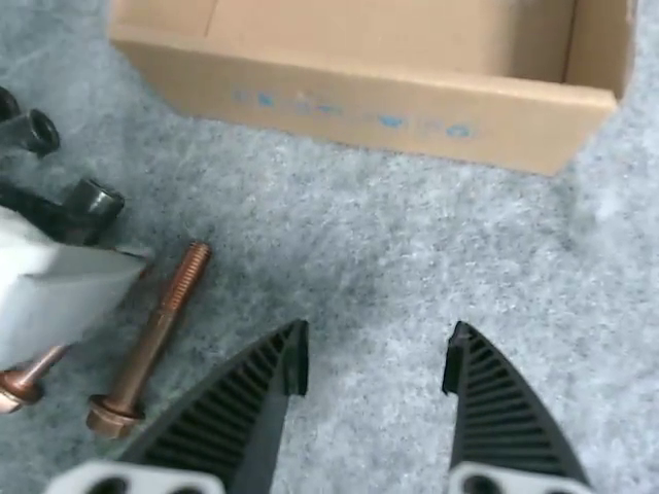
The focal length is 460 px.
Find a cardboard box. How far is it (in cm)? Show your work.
Pixel: (382, 97)
Opposite edges: (151, 87), (625, 87)
Apparent size = 625 - 151 = 474 px
Actual size ≈ 15.4 cm
Depth = focal length · actual size / apparent size = 460 · 15.4 / 474 = 14.9 cm
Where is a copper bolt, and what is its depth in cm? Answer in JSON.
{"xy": [153, 336], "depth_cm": 16.8}
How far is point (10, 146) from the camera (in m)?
0.18
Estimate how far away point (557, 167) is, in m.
0.16
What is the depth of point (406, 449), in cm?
15.9
